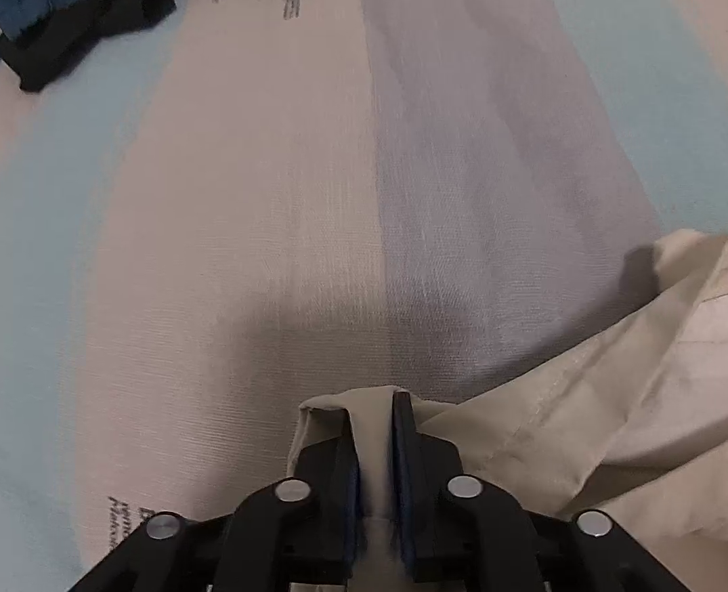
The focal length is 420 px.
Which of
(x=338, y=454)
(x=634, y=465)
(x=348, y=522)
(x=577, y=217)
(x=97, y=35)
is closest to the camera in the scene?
(x=348, y=522)

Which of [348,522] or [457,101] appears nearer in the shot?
[348,522]

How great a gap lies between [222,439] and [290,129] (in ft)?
0.499

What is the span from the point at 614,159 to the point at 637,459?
0.464 feet

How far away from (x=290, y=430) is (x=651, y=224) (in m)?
0.184

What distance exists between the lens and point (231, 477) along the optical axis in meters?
0.144

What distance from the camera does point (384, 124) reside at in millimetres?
196

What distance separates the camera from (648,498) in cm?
11.3

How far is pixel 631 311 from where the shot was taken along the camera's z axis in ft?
0.489

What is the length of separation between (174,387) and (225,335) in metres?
0.032

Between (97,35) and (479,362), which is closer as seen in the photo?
(479,362)

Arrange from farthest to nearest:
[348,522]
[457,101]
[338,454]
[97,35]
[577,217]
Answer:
[97,35], [457,101], [577,217], [338,454], [348,522]

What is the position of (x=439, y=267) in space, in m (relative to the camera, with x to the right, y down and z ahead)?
(0.030, -0.012, 0.166)

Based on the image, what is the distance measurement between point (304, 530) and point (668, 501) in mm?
137

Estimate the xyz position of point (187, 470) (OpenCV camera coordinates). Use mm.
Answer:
(-71, 69, 146)

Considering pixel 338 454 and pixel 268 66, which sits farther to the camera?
pixel 268 66

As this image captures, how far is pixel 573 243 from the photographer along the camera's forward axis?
0.163 m

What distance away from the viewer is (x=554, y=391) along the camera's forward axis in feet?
0.450

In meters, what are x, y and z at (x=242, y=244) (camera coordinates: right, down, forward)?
(-0.054, -0.023, 0.180)

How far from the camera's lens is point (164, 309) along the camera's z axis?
17.3 cm

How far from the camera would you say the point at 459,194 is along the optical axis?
0.177 meters

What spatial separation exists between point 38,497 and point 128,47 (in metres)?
0.336

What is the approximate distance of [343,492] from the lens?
7.8 cm
